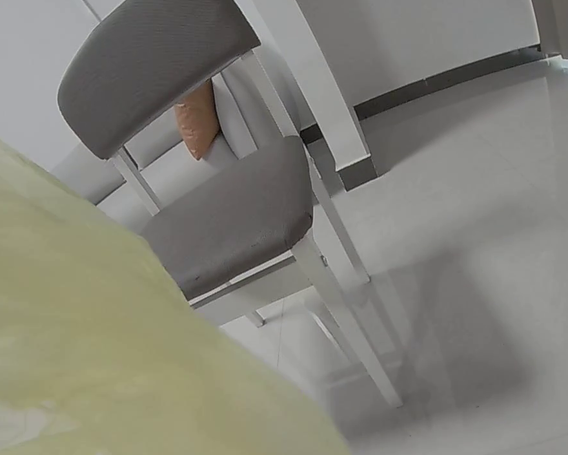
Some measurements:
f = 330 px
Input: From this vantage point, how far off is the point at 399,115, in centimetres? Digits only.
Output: 168.8
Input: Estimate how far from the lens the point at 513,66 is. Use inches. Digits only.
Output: 62.8
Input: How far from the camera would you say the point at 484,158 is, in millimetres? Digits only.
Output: 1053
